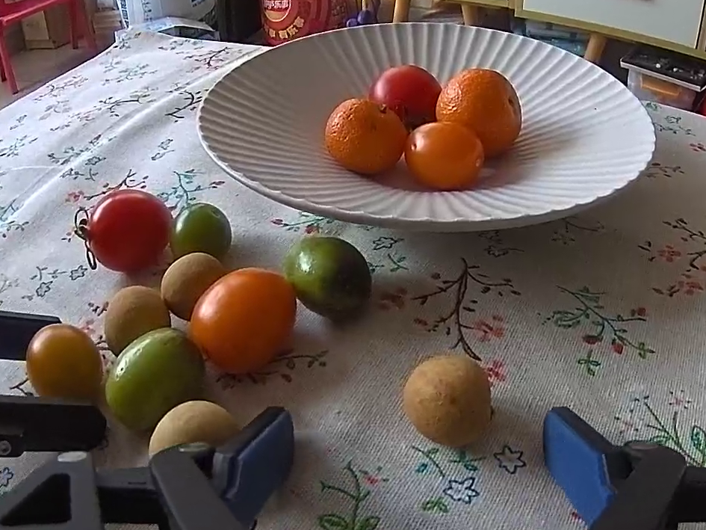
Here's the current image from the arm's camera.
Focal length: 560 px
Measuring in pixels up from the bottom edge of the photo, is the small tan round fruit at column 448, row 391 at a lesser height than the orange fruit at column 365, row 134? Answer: Yes.
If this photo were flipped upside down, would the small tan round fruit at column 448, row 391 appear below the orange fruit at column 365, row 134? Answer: No.
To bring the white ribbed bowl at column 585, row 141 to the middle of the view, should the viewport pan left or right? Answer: Right.
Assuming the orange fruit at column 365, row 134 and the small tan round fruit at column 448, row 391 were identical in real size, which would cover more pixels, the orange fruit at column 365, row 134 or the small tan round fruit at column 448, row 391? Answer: The small tan round fruit.
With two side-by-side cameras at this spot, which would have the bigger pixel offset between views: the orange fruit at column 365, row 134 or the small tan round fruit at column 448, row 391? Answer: The small tan round fruit.
